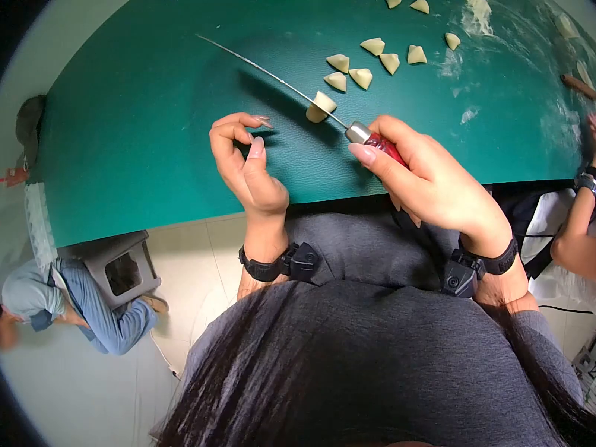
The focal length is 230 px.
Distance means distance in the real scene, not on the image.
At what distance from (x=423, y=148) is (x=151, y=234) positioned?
1.621 meters

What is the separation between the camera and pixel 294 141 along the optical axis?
270 millimetres

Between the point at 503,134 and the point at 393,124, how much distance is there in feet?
0.760

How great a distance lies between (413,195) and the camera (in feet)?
0.506

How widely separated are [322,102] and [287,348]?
25.6cm

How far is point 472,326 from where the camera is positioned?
0.145 m

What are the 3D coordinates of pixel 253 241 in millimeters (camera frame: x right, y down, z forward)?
(-54, 22, 278)

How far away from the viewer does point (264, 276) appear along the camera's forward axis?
0.301 metres

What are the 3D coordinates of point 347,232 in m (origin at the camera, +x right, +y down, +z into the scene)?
(0.073, 0.013, 0.332)

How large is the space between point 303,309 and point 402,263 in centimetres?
16.7

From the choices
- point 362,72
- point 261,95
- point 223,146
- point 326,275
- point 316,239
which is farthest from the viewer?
point 316,239

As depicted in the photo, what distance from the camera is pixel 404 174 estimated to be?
0.512ft

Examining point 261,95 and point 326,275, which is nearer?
point 261,95

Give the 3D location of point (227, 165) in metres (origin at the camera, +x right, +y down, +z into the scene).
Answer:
(-0.067, -0.054, 0.205)

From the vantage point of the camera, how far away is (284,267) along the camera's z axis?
30.8 cm

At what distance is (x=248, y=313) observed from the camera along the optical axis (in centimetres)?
24.4

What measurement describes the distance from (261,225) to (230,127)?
0.115 metres

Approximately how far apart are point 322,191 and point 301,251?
0.079 meters

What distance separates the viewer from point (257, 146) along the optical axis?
0.195 m

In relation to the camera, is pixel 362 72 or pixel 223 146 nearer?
pixel 223 146

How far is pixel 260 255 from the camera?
0.930 ft

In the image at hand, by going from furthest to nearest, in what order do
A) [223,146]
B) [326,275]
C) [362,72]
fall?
[326,275] → [362,72] → [223,146]
